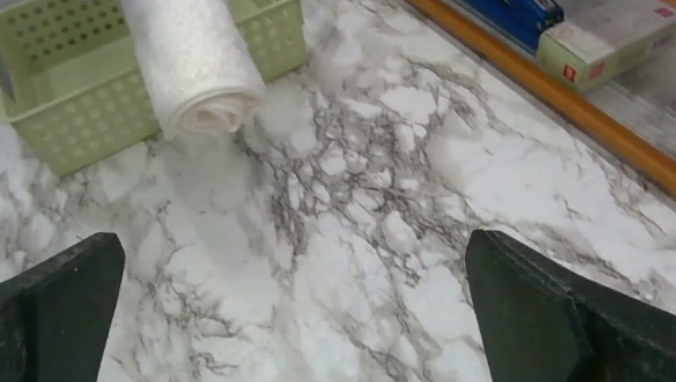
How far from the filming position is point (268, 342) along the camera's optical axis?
1.328 feet

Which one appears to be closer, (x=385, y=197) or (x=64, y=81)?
(x=385, y=197)

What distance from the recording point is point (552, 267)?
0.114 meters

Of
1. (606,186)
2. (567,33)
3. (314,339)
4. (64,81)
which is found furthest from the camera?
(64,81)

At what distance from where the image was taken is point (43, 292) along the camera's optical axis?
0.105 metres

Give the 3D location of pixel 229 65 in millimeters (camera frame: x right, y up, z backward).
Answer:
(-68, 79, -363)

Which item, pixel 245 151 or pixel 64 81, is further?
pixel 64 81

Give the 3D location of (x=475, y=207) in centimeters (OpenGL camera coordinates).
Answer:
(10.5, -1.2, -45.4)

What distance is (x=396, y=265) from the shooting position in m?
0.430

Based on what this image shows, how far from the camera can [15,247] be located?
0.493 metres

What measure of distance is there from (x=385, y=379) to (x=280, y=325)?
0.272ft

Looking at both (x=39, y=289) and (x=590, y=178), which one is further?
(x=590, y=178)

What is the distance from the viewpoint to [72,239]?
1.606 feet

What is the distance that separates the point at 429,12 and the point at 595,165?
0.780 ft

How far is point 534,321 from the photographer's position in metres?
0.108

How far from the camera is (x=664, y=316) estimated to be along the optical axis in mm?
93

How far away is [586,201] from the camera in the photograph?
1.450 ft

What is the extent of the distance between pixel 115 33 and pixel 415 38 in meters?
0.344

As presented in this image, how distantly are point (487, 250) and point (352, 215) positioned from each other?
1.083 ft

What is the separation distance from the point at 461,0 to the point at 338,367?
1.332 ft

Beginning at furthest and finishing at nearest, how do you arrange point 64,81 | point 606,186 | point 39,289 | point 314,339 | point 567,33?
point 64,81 → point 567,33 → point 606,186 → point 314,339 → point 39,289

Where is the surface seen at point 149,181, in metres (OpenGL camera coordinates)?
(-0.169, 0.009, -0.520)

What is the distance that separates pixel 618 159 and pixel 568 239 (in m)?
0.090
